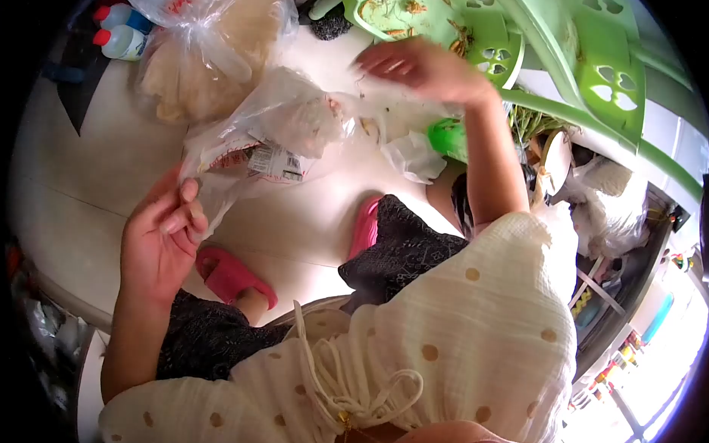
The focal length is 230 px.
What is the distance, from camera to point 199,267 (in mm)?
466

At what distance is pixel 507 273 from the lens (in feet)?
0.571

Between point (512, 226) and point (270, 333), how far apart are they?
382 mm

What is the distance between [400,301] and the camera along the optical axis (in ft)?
0.634

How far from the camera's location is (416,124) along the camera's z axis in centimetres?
52.2

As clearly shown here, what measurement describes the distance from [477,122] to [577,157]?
74.6cm

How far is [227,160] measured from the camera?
378 mm

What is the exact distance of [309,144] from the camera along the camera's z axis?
31.7cm

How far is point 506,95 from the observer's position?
330 mm

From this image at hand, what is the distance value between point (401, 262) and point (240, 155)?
0.351 meters

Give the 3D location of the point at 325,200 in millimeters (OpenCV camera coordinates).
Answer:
(-70, -49, 551)

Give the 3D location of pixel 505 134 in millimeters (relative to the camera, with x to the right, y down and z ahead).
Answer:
(164, -97, 202)

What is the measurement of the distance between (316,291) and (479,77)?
23.31 inches

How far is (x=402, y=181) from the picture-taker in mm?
587

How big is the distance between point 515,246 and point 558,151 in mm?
519

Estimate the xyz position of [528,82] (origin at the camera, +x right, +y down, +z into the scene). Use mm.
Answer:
(423, -347, 374)

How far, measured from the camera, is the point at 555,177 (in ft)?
1.531

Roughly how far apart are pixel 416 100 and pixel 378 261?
1.371ft
